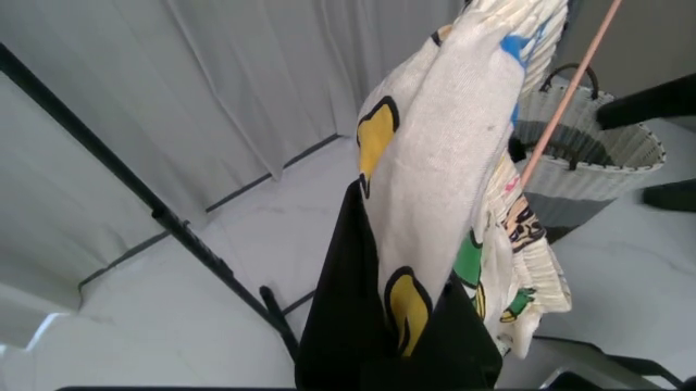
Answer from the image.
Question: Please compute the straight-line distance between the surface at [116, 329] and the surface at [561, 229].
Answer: It comes to 5 feet.

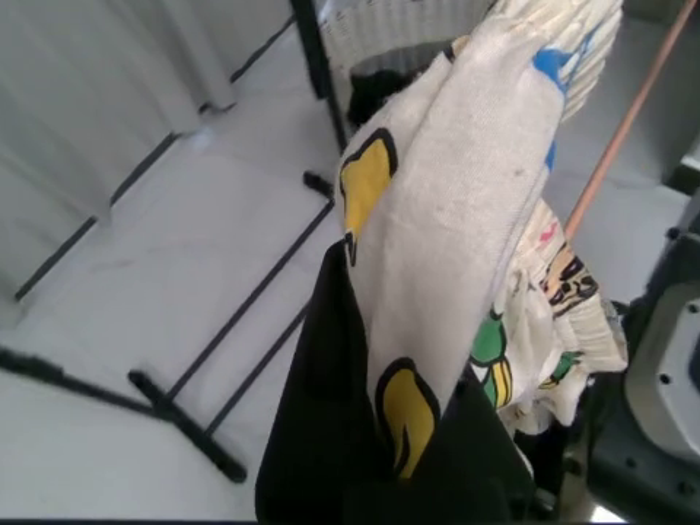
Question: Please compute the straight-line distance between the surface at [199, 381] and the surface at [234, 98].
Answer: It comes to 3 feet.

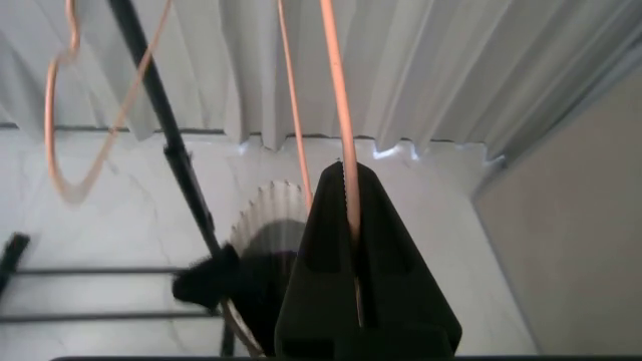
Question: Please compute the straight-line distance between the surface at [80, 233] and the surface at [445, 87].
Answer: It comes to 5 feet.

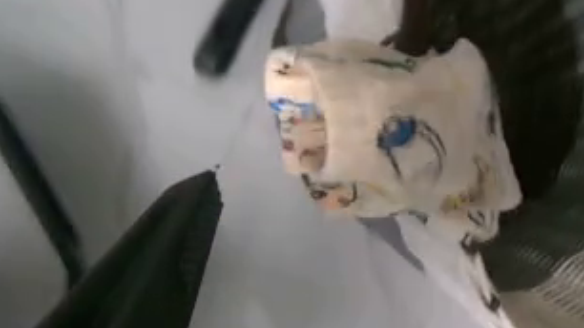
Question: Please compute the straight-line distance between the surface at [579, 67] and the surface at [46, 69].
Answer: It comes to 2 feet.

